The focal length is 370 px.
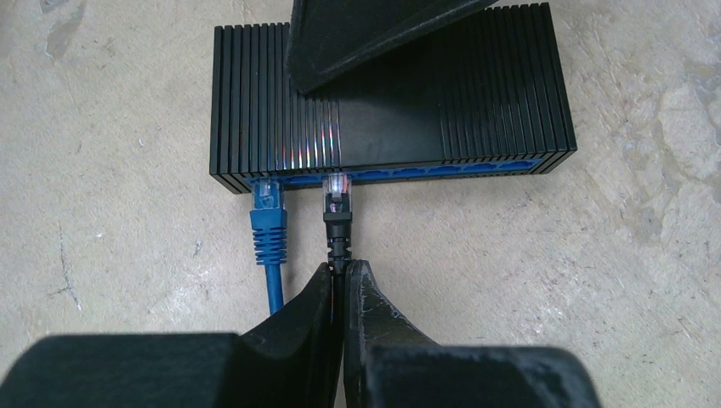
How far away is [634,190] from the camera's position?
0.159 m

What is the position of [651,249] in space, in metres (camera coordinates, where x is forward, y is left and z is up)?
(0.153, -0.121, -0.018)

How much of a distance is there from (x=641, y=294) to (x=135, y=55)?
0.843ft

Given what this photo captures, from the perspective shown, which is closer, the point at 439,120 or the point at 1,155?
the point at 439,120

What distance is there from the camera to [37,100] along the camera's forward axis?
0.579ft

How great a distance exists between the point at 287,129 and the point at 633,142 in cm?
15.3

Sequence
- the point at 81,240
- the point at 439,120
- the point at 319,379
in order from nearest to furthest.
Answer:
1. the point at 319,379
2. the point at 439,120
3. the point at 81,240

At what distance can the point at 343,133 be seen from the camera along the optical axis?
140 mm

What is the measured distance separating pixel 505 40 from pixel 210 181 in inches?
5.49

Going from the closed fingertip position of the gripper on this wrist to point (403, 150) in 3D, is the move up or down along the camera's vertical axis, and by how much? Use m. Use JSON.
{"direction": "up", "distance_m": 0.045}

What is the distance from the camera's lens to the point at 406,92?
0.142m

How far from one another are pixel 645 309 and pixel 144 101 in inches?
9.55

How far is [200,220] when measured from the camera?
162 millimetres

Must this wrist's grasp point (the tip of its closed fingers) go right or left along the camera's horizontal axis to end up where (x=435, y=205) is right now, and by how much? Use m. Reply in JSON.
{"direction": "right", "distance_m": 0.038}

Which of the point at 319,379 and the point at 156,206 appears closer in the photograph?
the point at 319,379

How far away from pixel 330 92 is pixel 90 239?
126 mm

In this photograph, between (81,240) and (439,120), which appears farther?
(81,240)

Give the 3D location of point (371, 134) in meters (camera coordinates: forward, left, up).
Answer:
(0.139, -0.002, 0.028)

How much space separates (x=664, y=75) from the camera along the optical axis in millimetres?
170

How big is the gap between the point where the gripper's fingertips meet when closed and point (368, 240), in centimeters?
1.7

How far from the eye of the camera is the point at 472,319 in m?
0.150

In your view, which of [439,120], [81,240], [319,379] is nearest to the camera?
[319,379]

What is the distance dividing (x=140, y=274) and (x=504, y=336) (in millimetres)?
156

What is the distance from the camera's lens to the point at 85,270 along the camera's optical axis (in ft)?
0.520

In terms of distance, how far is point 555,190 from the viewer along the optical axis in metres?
0.160

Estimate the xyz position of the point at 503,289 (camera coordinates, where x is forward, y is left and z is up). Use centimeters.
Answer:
(15.2, -5.7, -3.4)

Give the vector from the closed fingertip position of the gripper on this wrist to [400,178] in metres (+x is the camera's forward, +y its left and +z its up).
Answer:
(0.006, -0.022, 0.037)
